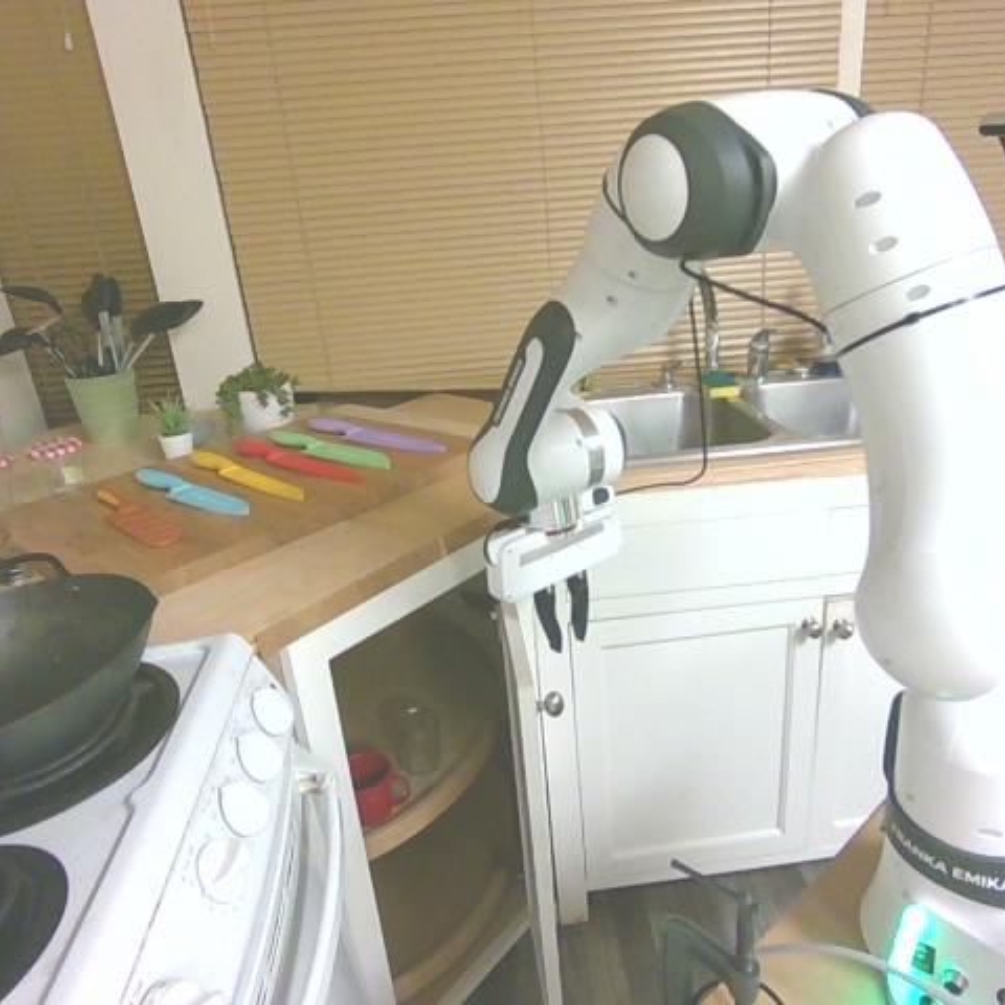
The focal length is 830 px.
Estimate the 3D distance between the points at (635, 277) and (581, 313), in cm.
6.2
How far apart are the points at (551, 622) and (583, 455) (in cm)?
26.3
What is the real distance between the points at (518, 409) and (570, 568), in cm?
30.1
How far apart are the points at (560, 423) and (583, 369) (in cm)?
12.9
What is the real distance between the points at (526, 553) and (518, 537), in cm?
2.7
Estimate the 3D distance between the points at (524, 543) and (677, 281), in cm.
39.8
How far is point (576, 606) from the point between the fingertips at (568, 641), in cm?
4.9
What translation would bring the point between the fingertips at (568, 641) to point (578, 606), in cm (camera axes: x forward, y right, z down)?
-1.2, 1.3, -4.8
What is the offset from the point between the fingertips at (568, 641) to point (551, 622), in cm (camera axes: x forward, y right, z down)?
-3.7, -2.3, -3.0
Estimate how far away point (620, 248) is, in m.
0.691
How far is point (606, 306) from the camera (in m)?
0.726
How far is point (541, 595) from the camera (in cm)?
103.3
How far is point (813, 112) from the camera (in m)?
0.563
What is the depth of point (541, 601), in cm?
104.1
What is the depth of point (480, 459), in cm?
86.7
